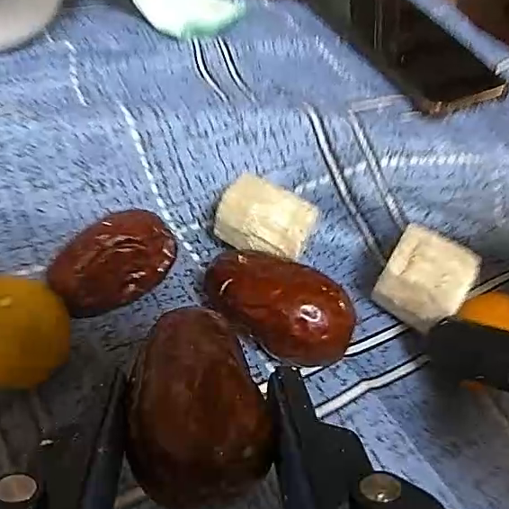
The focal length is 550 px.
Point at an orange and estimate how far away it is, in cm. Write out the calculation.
Pixel: (12, 324)
Opposite edges: (10, 276), (10, 388)
Span in the image = 388 − 276 = 112 px
True span ≈ 3.1 cm
Distance from the camera = focal length × true span ÷ span in the image = 550 × 3.1 ÷ 112 = 15.2 cm
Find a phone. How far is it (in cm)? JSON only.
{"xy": [442, 76], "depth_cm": 30.4}
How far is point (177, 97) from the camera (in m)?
0.265
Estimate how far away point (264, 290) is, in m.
0.164
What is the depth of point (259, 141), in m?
0.214
